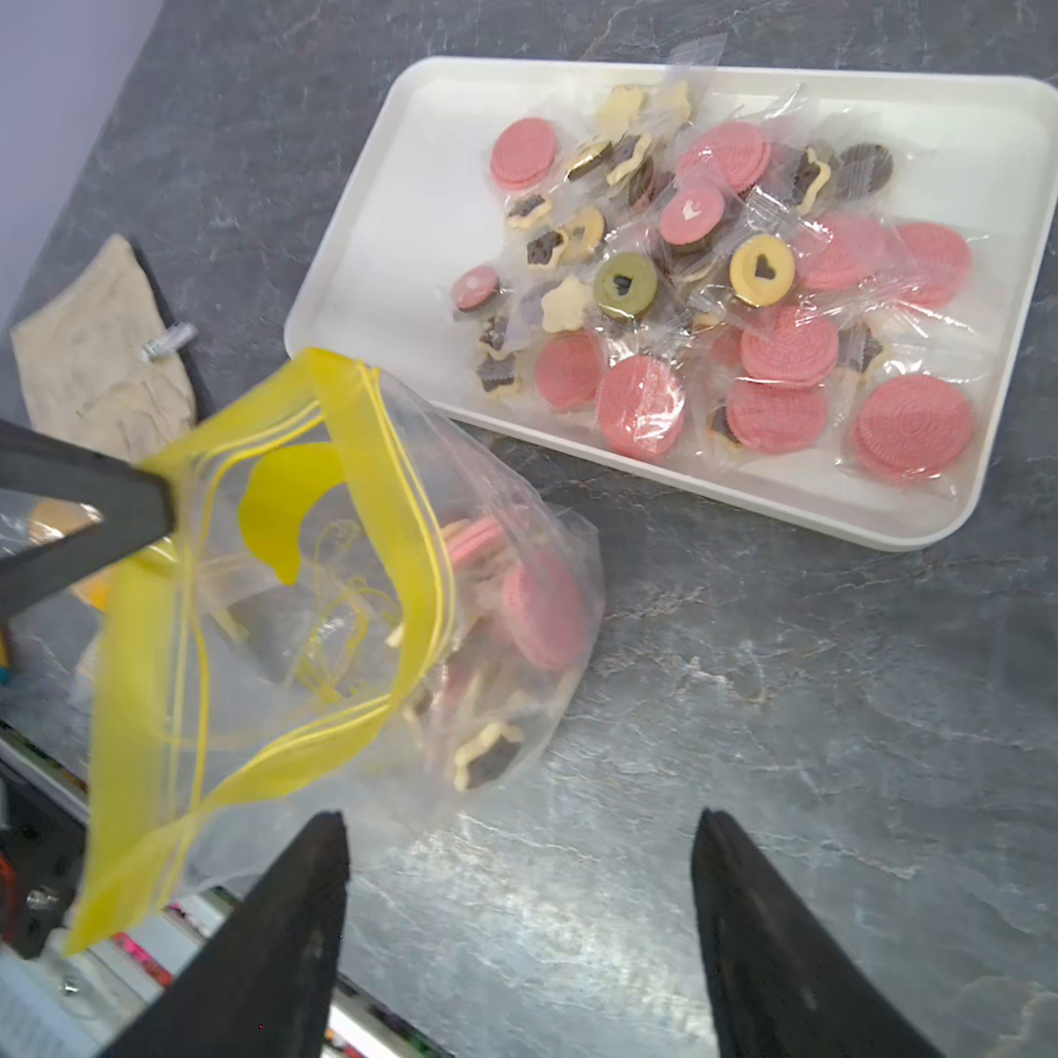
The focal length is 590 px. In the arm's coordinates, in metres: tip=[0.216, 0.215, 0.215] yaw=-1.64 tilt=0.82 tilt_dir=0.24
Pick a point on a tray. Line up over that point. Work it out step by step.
Tray: pixel (413, 226)
Spot straight below the gripper: (652, 761)
Error right in the picture ~ -0.137 m
Error up in the picture ~ 0.314 m
Picture right, in the arm's axes = (cos(yaw), sin(yaw)) = (cos(-1.64), sin(-1.64)) = (-0.069, -0.998)
Picture up, in the arm's axes = (-sin(yaw), cos(yaw)) = (0.998, -0.069)
Move = error right * picture right + error up * picture up = -0.137 * (-0.069, -0.998) + 0.314 * (0.998, -0.069) = (0.323, 0.115) m
Goal = tip + move = (0.216, 0.215) + (0.323, 0.115) = (0.539, 0.330) m
Length of the move = sqrt(0.323**2 + 0.115**2) = 0.343 m
Already lined up (within 0.02 m)? 0.343 >= 0.02, so no
